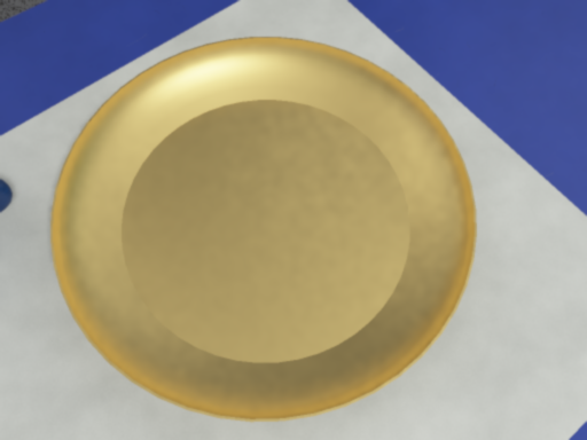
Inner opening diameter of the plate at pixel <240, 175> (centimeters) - 27.0 centimetres
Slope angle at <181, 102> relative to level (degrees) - 27 degrees
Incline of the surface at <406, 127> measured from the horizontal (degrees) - 33 degrees
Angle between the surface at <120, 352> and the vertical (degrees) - 47 degrees
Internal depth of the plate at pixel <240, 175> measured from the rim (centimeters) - 2.8 centimetres
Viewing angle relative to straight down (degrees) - 25 degrees
